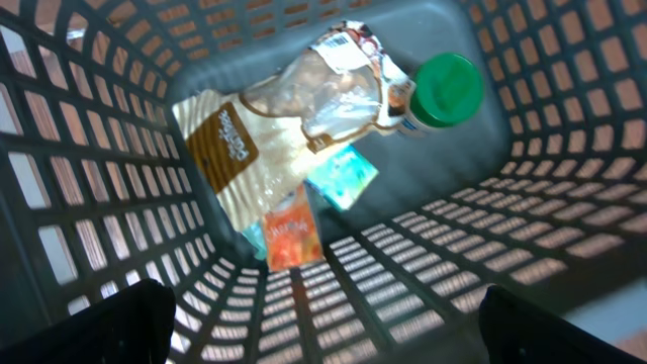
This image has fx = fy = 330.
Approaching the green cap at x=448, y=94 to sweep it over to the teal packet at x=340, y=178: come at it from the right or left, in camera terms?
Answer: right
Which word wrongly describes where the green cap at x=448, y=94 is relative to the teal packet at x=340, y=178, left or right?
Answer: left
